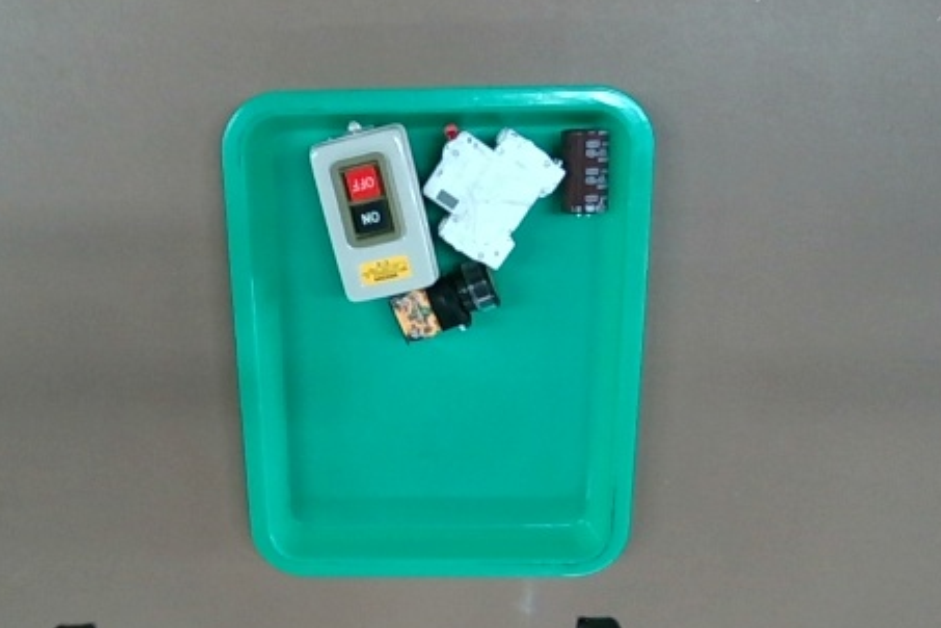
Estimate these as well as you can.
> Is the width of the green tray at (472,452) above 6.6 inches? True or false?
true
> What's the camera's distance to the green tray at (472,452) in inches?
22.5 inches
